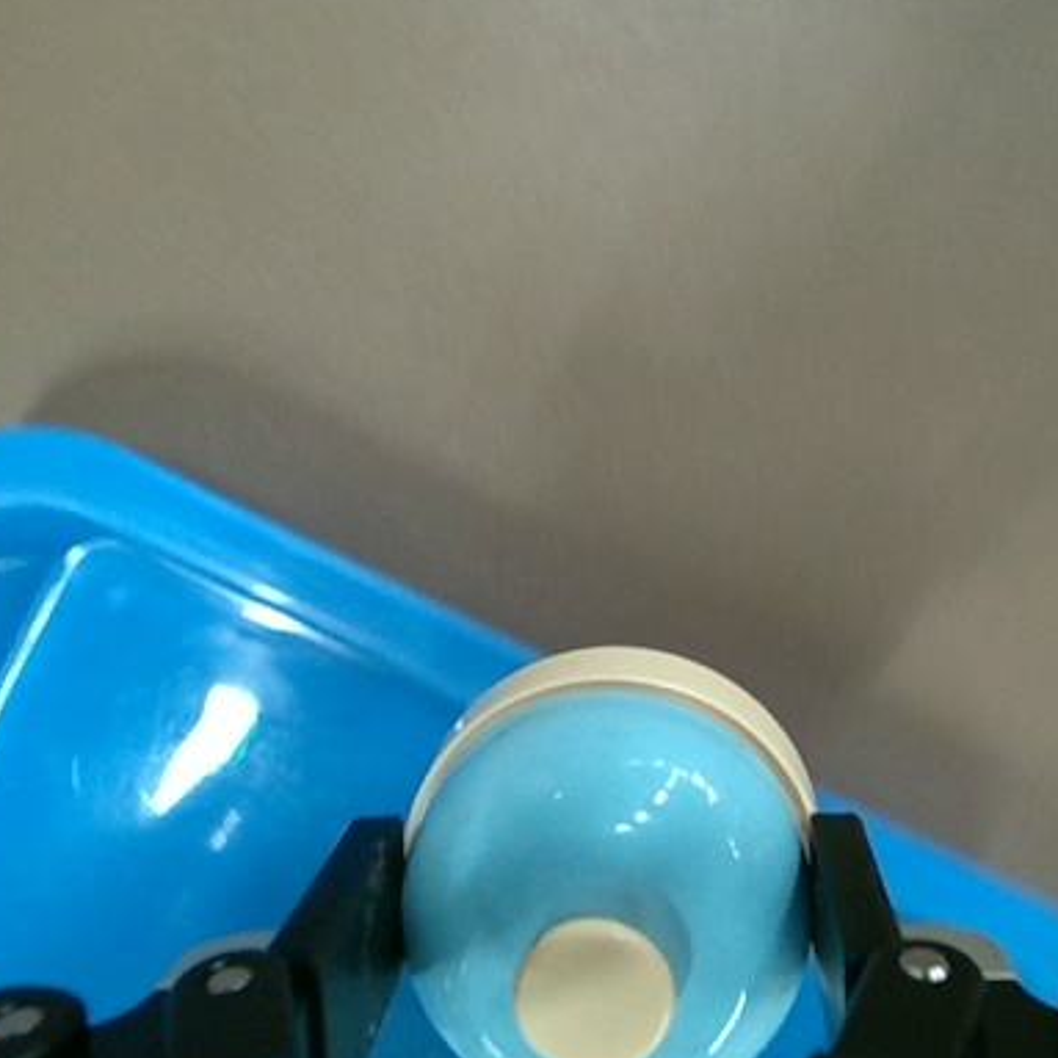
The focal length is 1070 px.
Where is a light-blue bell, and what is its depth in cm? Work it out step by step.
Position in the image: (609, 868)
Edge pixels: (405, 877), (808, 890)
Span in the image = √((808 − 405)² + (890 − 877)²) = 403 px
Physical span ≈ 5.3 cm
Depth = focal length × physical span ÷ span in the image = 1070 × 5.3 ÷ 403 = 14.1 cm
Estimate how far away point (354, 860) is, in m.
0.14
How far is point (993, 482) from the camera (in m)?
0.23
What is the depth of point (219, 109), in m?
0.21
